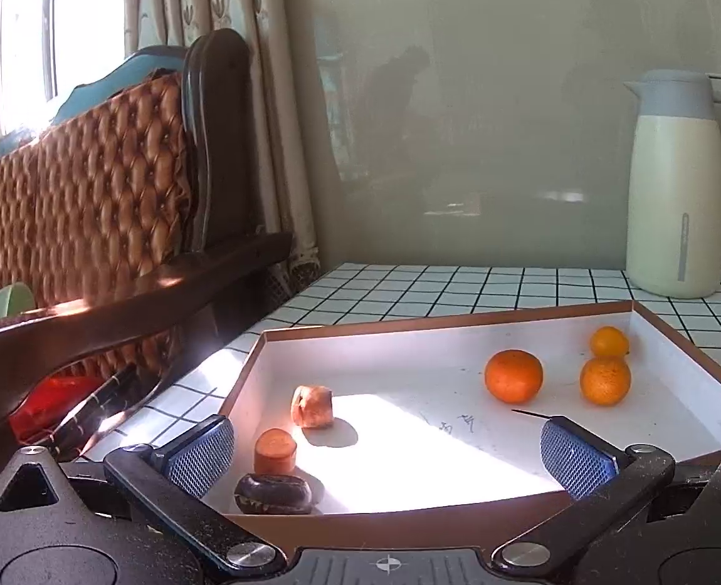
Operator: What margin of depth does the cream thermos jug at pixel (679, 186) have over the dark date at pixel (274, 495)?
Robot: Approximately 20.6 cm.
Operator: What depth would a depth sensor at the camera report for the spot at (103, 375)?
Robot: Approximately 71.2 cm.
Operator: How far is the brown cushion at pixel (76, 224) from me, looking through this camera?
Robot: Approximately 72.9 cm.
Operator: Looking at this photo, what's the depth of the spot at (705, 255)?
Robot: Approximately 44.3 cm.
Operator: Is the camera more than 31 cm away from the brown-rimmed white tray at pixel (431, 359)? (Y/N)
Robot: Y.
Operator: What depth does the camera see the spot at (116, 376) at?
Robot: Approximately 62.1 cm.
